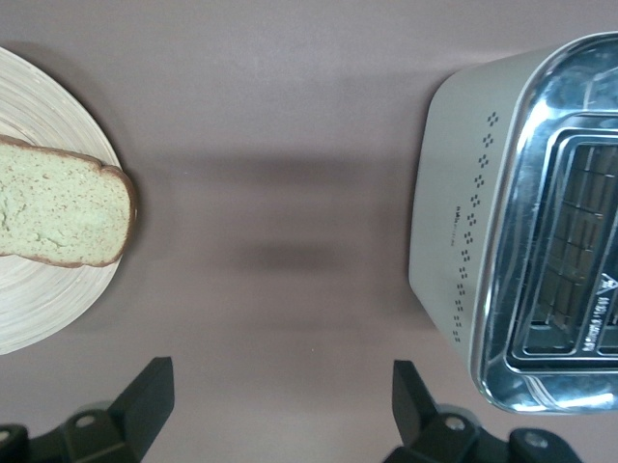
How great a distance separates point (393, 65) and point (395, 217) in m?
0.152

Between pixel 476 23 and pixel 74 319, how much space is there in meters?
0.527

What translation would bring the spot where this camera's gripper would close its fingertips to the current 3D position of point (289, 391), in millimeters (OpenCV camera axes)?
(-17, 138, 301)

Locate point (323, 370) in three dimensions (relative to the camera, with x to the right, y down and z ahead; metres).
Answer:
(0.015, 0.170, 0.458)

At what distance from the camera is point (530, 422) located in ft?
1.638

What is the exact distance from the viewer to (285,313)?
1.417ft

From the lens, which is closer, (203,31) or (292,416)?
(203,31)

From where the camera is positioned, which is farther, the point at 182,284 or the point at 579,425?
the point at 579,425

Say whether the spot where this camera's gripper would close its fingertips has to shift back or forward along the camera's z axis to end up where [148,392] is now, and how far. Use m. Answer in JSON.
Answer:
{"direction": "back", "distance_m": 0.038}

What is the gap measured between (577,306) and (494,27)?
0.265 m

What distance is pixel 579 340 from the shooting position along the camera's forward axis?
0.823ft

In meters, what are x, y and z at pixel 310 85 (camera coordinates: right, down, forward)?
(-0.001, -0.143, 0.360)

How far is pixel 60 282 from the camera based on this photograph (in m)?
0.388

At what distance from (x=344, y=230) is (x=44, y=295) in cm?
32.4

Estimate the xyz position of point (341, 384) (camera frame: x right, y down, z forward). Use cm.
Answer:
(3.7, 18.9, 46.6)

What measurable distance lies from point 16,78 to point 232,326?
318 mm

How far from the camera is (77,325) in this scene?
428mm

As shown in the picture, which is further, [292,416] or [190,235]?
[292,416]

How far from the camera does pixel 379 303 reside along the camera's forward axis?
17.06 inches

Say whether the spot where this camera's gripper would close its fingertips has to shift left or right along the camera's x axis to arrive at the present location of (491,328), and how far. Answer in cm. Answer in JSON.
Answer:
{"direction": "right", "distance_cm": 12.8}

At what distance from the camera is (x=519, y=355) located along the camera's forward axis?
24.9 centimetres

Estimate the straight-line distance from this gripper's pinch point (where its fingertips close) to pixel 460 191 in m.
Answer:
0.187

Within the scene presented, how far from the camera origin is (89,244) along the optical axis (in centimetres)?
36.5

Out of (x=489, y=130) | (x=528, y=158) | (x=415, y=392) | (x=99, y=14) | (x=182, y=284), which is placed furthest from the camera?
(x=182, y=284)

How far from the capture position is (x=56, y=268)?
385 millimetres

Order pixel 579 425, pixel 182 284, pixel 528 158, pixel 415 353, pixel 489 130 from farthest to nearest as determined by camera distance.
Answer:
pixel 579 425 → pixel 415 353 → pixel 182 284 → pixel 489 130 → pixel 528 158
